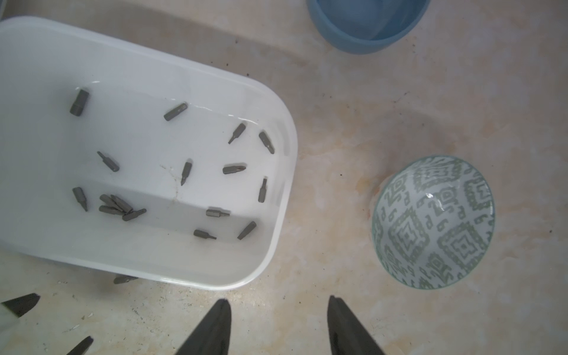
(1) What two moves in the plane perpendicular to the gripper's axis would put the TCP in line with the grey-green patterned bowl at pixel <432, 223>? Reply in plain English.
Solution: The in-plane displacement from the gripper axis to the grey-green patterned bowl at pixel <432, 223> amounts to 6.8 inches right and 2.0 inches down.
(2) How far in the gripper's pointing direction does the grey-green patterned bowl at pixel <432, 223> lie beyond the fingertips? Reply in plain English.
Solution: The grey-green patterned bowl at pixel <432, 223> is 4.9 inches ahead.
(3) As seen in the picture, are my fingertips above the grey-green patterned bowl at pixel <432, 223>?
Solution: No.
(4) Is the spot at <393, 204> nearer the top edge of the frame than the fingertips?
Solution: Yes.
